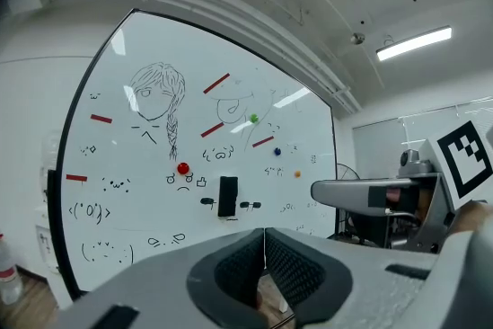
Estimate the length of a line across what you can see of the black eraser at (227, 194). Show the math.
Actual size: about 11.5 cm
Edge pixels: (226, 216), (229, 176)
Size in the image = sqrt((229 - 226)^2 + (216 - 176)^2) = 40 px
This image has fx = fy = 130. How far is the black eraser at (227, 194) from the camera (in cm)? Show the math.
Distance = focal length * actual size / size in the image = 130 * 11.5 / 40 = 37.4 cm
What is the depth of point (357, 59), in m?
1.796
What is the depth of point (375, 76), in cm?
204.5
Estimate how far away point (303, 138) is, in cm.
62.6
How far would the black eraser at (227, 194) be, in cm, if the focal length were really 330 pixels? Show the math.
Distance = focal length * actual size / size in the image = 330 * 11.5 / 40 = 94.9 cm
